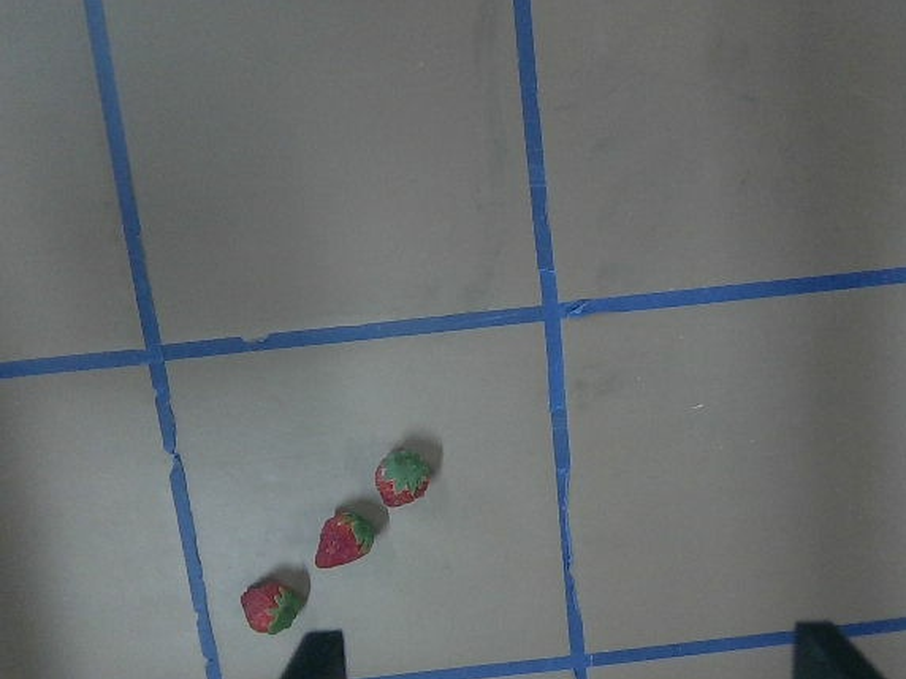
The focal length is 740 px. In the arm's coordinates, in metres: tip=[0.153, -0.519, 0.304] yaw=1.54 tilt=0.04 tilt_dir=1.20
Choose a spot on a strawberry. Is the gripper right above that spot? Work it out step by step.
Strawberry: at (403, 472)
Spot straight below the gripper: (513, 414)
Error right in the image: about -0.069 m
Error up in the image: about -0.031 m
Image right, in the arm's axes = (cos(yaw), sin(yaw)) = (cos(1.54), sin(1.54)) = (0.031, 1.000)
Image up, in the arm's axes = (-sin(yaw), cos(yaw)) = (-1.000, 0.031)
Move = error right * image right + error up * image up = -0.069 * (0.031, 1.000) + (-0.031) * (-1.000, 0.031) = (0.029, -0.070) m
Target = tip + move = (0.153, -0.519) + (0.029, -0.070) = (0.182, -0.589) m
Distance to move = sqrt(0.029^2 + (-0.070)^2) = 0.076 m
Lined up (within 0.02 m)? 0.076 >= 0.02, so no
